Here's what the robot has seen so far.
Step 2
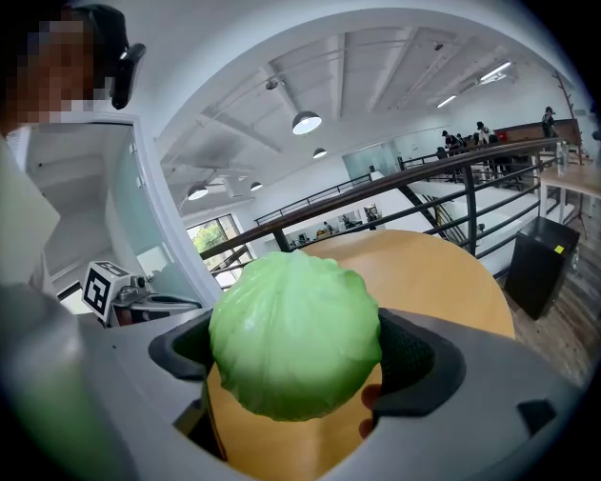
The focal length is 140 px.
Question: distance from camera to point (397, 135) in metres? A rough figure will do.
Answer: approx. 4.7 m

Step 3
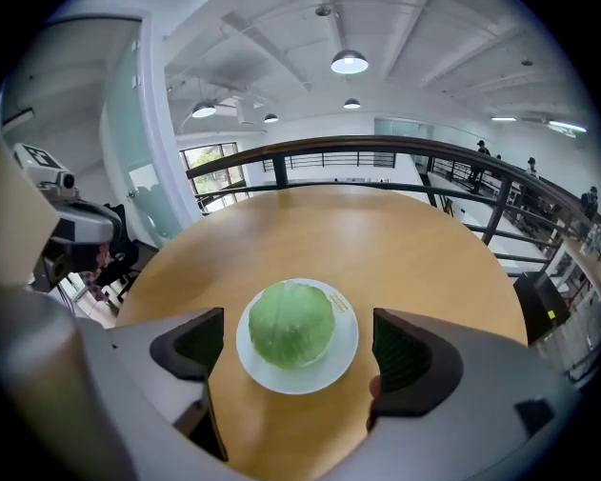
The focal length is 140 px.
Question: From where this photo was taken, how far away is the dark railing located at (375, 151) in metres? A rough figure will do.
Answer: approx. 0.6 m

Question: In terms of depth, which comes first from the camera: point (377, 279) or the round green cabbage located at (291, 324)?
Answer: the round green cabbage located at (291, 324)

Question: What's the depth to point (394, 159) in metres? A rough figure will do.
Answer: approx. 4.7 m

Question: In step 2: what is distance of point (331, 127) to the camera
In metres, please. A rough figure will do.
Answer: approx. 5.0 m

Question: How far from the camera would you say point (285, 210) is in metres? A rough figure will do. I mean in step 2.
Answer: approx. 7.0 m

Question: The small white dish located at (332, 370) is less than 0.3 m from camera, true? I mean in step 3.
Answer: yep

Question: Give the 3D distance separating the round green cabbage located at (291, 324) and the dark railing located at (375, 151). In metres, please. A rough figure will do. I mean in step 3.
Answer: approx. 0.8 m

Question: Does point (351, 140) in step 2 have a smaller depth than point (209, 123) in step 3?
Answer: nope

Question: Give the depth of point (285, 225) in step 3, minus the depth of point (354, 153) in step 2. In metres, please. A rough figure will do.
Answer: -5.1 m

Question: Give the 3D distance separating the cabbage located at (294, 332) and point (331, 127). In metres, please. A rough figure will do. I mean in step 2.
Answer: approx. 7.0 m

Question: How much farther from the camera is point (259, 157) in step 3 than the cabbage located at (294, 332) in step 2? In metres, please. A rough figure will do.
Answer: 0.7 m

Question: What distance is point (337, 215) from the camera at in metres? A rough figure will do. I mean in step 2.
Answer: approx. 6.1 m

